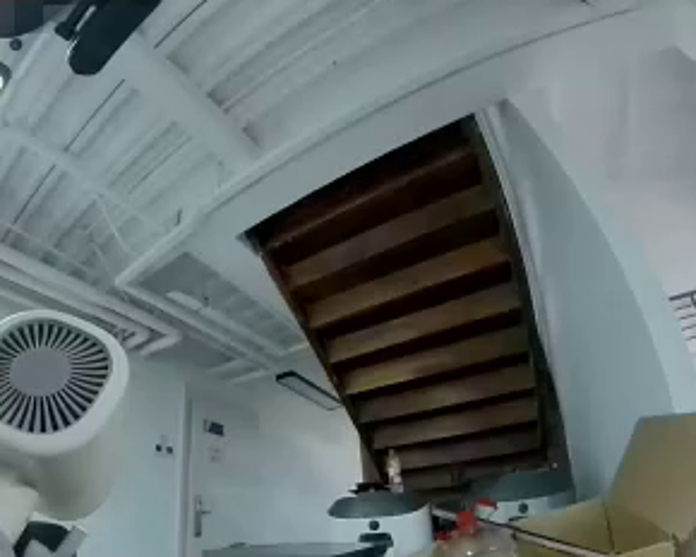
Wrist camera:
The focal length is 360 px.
Which is the more distant of pixel 435,370 and pixel 553,483?
a: pixel 553,483 b: pixel 435,370
Answer: b: pixel 435,370
What depth would a depth sensor at the camera report for pixel 519,320?
a: 4.4 metres b: 2.2 metres
Answer: b: 2.2 metres
Please report the distance between the lens and pixel 402,258.
a: 1.5 metres b: 2.1 metres c: 2.9 metres d: 4.1 metres
Answer: b: 2.1 metres
depth of pixel 169,368
a: 2.7 metres b: 0.9 metres c: 1.9 metres d: 1.3 metres
Answer: a: 2.7 metres
Tell me the distance between the camera and pixel 488,301.
a: 4.5 metres b: 2.1 metres c: 1.0 metres
Answer: b: 2.1 metres
Say the depth of pixel 363,440.
a: 0.6 metres b: 2.6 metres c: 1.2 metres d: 0.3 metres
Answer: b: 2.6 metres
Could you tell me how far apart pixel 169,368 and pixel 435,370 really are?
a: 14.7 metres b: 2.0 metres c: 7.6 metres d: 3.9 metres
Answer: b: 2.0 metres
How far is it from pixel 402,258 over to pixel 519,320?
a: 0.8 metres b: 1.3 metres
Answer: a: 0.8 metres
